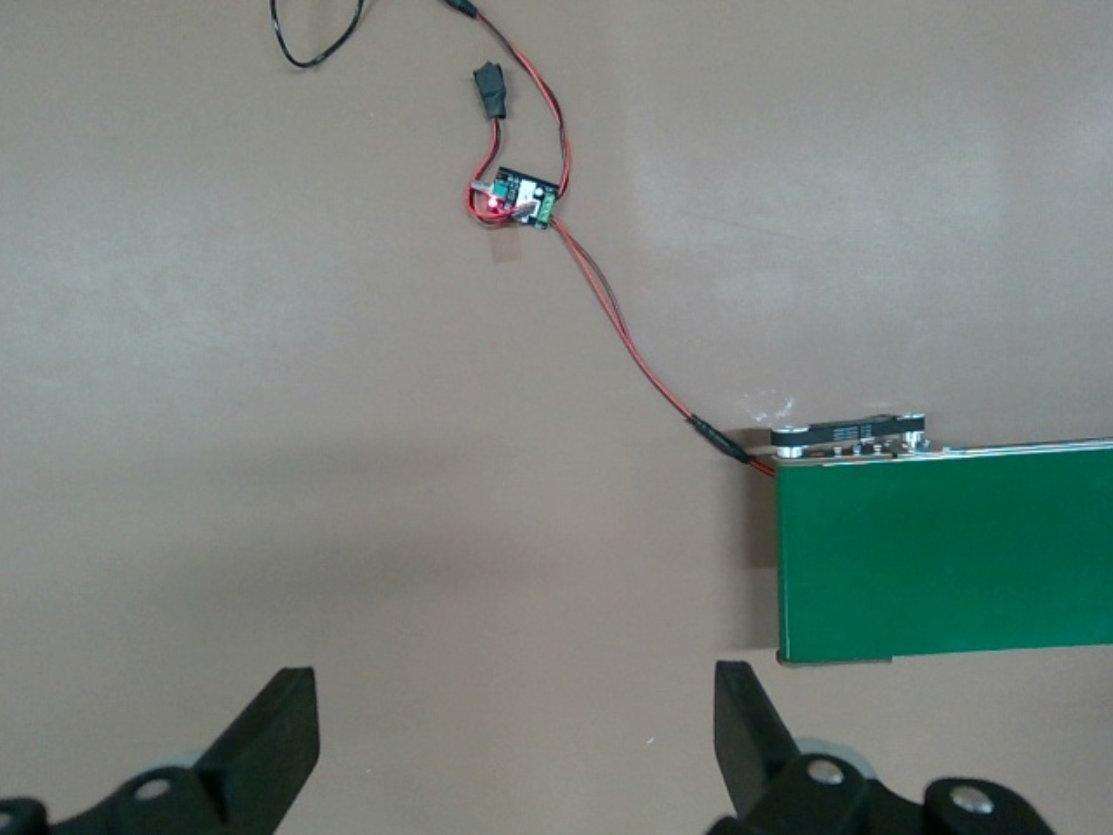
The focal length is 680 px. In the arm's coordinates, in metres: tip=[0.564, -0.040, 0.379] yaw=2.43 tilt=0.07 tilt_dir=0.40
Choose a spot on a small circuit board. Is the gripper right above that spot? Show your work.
Small circuit board: at (515, 190)
Where the gripper would land: (563, 431)
Offset right in the image ≈ -0.031 m
Offset up in the image ≈ 0.188 m
Image right, in the arm's axes = (cos(yaw), sin(yaw)) = (cos(2.43), sin(2.43)) = (-0.757, 0.653)
Image up, in the arm's axes = (-sin(yaw), cos(yaw)) = (-0.653, -0.757)
Move = offset right × image right + offset up × image up = -0.031 × (-0.757, 0.653) + 0.188 × (-0.653, -0.757) = (-0.099, -0.163) m
Target = tip + move = (0.564, -0.040) + (-0.099, -0.163) = (0.465, -0.203) m
Distance to move = √((-0.099)² + (-0.163)²) = 0.191 m
Lined up (within 0.02 m)? 0.191 ≥ 0.02, so no
